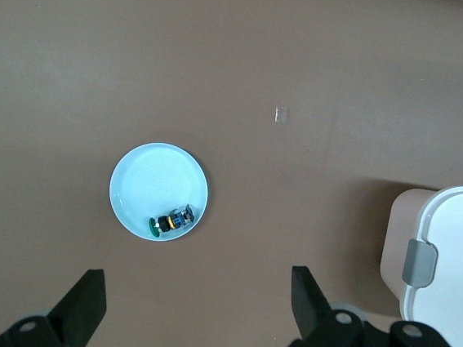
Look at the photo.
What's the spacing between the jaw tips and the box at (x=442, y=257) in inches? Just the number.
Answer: 17.0
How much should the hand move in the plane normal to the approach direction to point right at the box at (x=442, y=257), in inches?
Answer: 12.7 to the right / 4.2 down
